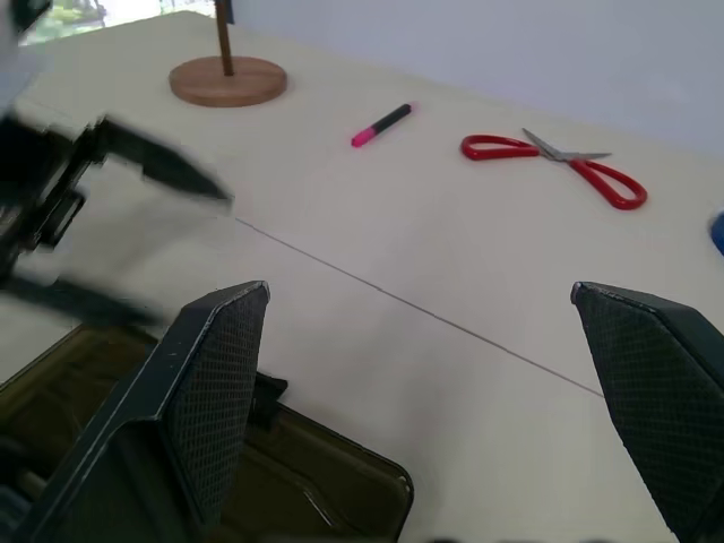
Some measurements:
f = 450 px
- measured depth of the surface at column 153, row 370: 63 millimeters
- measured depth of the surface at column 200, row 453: 66 millimeters
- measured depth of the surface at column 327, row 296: 296 millimeters
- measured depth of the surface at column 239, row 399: 82 millimeters
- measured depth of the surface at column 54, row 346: 249 millimeters
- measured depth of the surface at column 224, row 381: 75 millimeters
